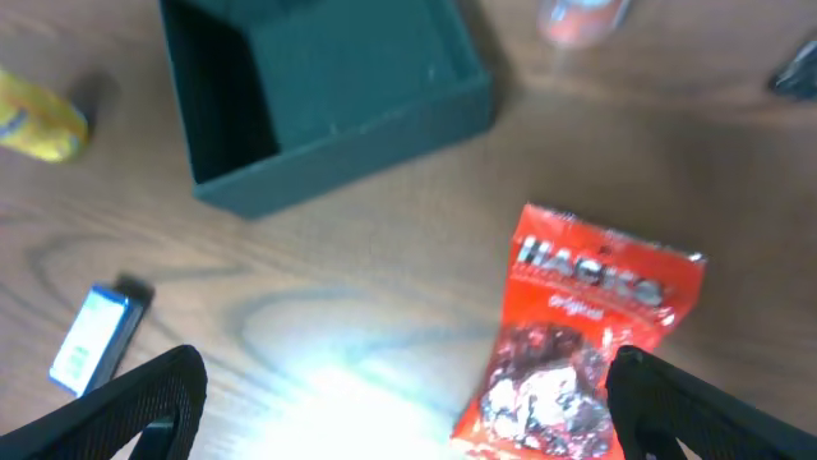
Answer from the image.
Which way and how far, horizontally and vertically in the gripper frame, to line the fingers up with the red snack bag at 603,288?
To line the gripper up with the red snack bag at 603,288 in its own frame, it should move 12.1 cm to the right and 6.7 cm down.
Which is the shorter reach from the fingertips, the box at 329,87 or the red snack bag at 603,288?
The hand is nearer to either the box at 329,87 or the red snack bag at 603,288, and that one is the red snack bag.
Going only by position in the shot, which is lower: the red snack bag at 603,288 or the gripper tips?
The gripper tips are lower in the shot.
